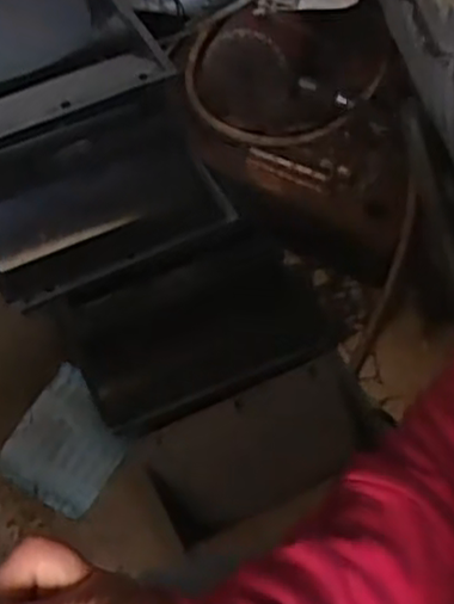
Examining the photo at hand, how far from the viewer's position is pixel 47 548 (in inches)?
10.56

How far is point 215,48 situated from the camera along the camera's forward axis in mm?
958

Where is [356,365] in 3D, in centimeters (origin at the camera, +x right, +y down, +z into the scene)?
(14.6, 7.2, 94.7)

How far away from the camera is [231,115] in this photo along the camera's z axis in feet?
3.324

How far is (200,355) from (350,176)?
30.1 cm

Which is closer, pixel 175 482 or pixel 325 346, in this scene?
pixel 175 482

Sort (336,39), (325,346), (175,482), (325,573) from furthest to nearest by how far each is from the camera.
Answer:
(336,39) → (325,346) → (175,482) → (325,573)

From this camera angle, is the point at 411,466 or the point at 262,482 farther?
the point at 262,482

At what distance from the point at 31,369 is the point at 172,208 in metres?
0.252

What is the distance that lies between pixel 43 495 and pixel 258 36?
1.806 ft

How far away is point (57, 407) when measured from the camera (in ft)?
2.957

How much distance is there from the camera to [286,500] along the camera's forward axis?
843mm

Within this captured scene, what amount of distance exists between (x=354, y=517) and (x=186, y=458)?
526mm

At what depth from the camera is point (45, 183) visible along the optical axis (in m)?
0.792

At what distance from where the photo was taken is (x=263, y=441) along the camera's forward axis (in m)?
0.838

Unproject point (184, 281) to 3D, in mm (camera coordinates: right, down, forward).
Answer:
(-42, -21, 848)

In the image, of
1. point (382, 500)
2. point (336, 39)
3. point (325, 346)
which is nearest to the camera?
point (382, 500)

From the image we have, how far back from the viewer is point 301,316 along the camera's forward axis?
0.886 m

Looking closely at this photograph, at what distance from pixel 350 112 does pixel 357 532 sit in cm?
77.7

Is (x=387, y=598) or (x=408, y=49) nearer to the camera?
(x=387, y=598)

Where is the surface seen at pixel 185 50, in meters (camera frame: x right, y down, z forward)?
(-0.049, -0.301, 1.024)

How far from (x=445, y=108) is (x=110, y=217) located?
34.6 centimetres

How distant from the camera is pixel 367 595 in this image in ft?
0.948
